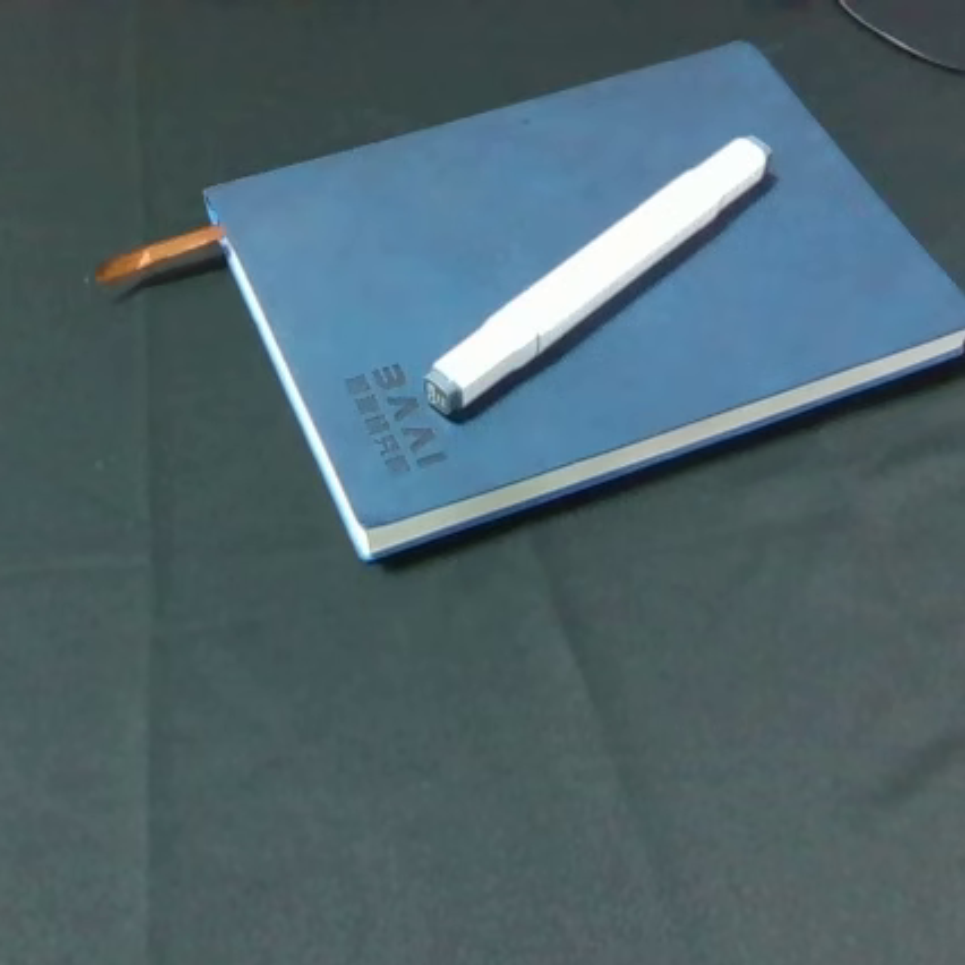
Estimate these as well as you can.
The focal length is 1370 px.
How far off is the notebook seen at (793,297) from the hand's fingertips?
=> 0.348 metres
